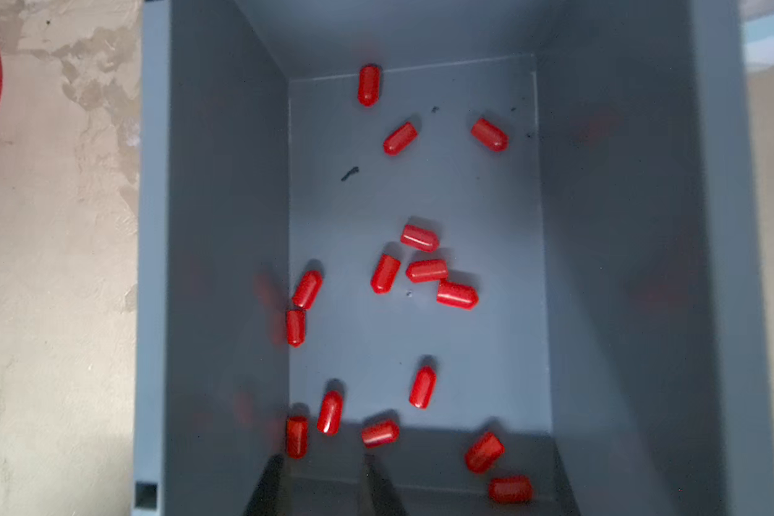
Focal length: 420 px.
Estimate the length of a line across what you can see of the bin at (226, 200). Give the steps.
True span ~ 15.6 cm
Edge pixels: (139, 249), (758, 249)
Apparent span = 758 - 139 = 619 px
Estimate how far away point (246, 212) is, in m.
0.180
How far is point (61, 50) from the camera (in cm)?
28.1
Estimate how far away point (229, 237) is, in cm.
16.4
